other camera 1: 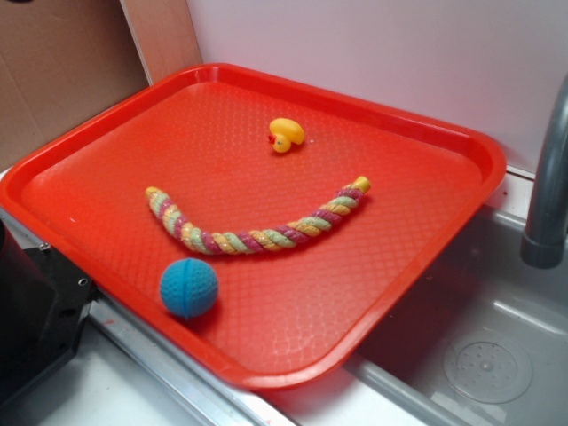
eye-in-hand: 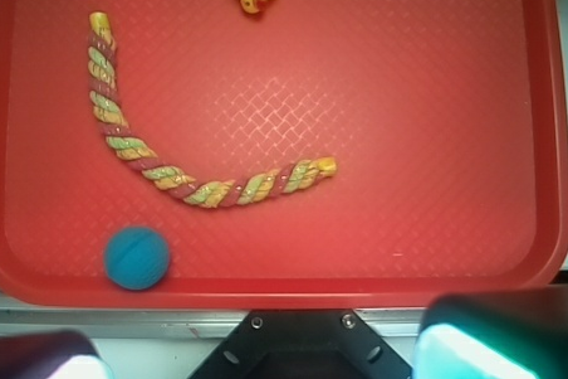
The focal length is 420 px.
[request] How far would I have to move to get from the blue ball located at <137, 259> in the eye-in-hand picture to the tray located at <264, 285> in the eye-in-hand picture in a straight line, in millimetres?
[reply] 83
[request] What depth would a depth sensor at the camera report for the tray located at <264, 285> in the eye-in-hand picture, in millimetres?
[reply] 274
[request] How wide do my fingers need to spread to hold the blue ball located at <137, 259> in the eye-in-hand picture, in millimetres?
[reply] 39
